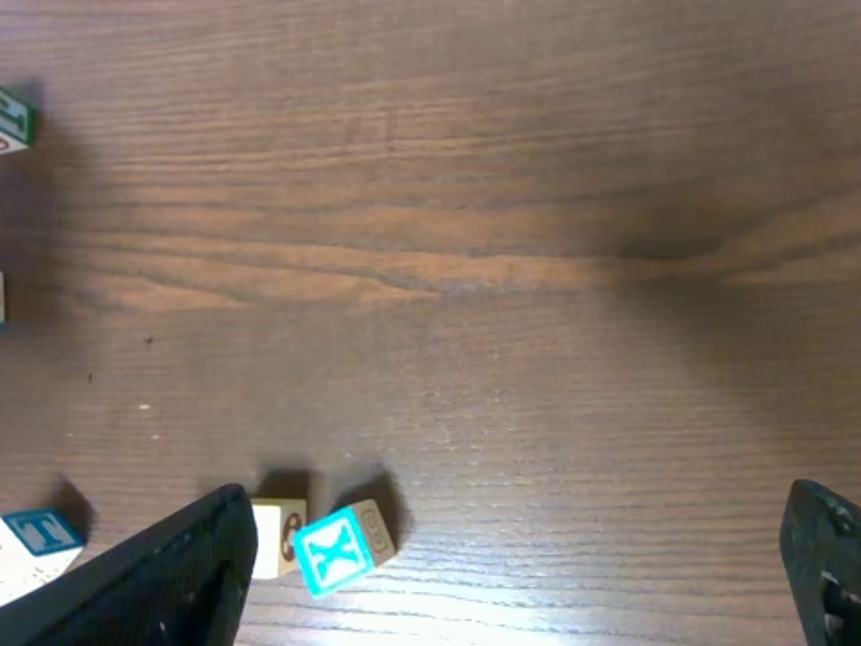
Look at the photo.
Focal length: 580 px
shift to point the gripper at the paw-print block seen at <343, 546> (meters; use signs: + is right and up): [-0.070, -0.118]
the paw-print block seen at <343, 546> depth (meters): 0.246
fingertip plane to the blue-topped block seen at <40, 528> (meters): 0.142
the blue-topped block seen at <40, 528> side relative to gripper (left/right): left
